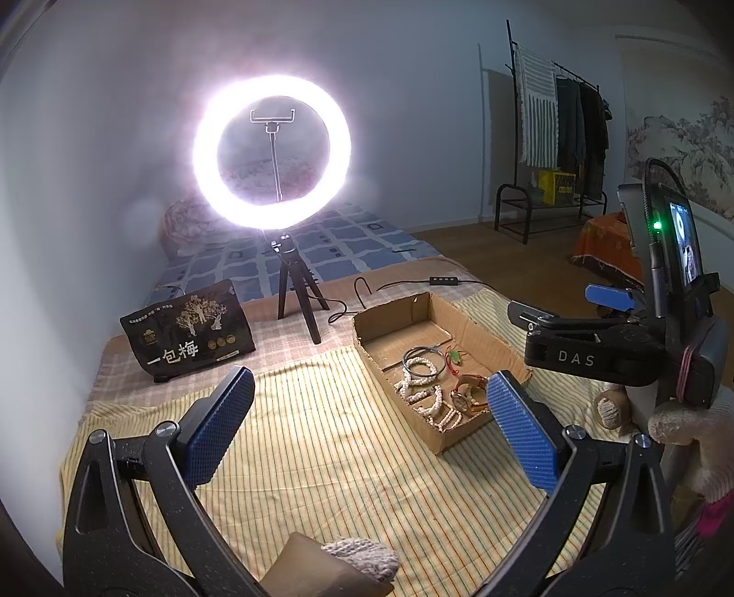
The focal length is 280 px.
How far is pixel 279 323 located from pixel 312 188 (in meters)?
0.290

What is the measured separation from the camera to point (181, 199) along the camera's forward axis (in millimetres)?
954

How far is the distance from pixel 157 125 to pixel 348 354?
161.3 centimetres

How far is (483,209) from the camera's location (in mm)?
2170

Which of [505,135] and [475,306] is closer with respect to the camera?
[475,306]

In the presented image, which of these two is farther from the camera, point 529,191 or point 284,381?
point 529,191

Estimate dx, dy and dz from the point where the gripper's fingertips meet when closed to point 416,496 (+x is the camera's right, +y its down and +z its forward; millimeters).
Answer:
(55, 199, 123)

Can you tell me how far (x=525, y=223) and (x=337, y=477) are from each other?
6.291 ft

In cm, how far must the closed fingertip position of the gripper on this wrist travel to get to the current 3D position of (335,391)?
30.6

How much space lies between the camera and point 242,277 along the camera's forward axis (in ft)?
2.713

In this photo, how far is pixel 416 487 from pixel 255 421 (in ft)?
0.792

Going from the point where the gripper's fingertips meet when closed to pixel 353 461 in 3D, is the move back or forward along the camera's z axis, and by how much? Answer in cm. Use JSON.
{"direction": "forward", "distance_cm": 17.1}

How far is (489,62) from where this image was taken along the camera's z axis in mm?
1570

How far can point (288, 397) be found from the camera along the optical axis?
39.6 centimetres

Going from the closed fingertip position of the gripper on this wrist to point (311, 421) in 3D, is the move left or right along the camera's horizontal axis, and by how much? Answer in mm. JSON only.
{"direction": "left", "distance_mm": 79}

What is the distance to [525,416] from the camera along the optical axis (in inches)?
2.92

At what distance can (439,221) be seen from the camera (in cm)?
208.3

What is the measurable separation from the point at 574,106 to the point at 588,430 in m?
2.329

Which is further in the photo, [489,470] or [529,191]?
[529,191]

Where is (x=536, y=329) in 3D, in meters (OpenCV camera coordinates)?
(0.095, 0.022, 0.138)

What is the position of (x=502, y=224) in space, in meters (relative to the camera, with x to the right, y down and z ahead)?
(1.078, -0.519, 2.050)

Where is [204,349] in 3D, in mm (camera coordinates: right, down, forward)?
(-295, 109, 445)

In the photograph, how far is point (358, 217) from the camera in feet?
4.361

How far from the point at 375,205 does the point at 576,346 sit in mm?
1836

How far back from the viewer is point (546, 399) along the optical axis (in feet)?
1.124

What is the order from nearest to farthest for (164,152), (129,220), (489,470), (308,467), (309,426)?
(489,470), (308,467), (309,426), (129,220), (164,152)

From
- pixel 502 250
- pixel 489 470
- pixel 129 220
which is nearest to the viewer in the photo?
pixel 489 470
